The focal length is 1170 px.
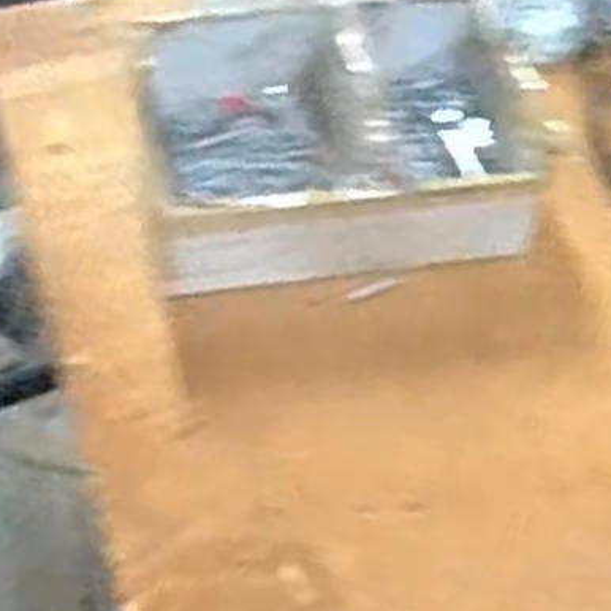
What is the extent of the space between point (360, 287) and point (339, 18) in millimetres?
151

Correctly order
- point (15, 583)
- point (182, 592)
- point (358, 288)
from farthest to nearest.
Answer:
point (15, 583), point (358, 288), point (182, 592)

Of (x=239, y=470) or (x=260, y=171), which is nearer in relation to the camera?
(x=239, y=470)

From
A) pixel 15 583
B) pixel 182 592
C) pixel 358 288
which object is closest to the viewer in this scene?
pixel 182 592

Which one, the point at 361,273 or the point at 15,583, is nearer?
the point at 361,273

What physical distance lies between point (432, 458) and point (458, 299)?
0.100 metres

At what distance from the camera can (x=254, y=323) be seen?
65.3 centimetres

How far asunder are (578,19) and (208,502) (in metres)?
0.412

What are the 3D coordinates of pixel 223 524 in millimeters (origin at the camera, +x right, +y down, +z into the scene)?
(-42, 113, 601)

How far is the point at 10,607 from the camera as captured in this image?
4.574 feet

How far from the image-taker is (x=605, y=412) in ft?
2.088

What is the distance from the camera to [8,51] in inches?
29.66

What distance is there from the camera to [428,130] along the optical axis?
721 millimetres

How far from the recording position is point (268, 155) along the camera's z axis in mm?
718

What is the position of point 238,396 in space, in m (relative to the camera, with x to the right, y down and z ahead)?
(-0.036, 0.050, 0.635)

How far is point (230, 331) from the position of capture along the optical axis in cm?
65.1

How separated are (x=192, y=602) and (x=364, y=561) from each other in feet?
0.291

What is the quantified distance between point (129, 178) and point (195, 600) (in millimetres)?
256

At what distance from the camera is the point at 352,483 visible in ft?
2.001

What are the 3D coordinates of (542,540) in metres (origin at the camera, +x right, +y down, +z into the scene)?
(0.123, 0.122, 0.601)

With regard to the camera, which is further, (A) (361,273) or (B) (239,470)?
(A) (361,273)

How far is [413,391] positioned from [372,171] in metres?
0.122

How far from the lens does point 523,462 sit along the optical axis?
0.621 meters
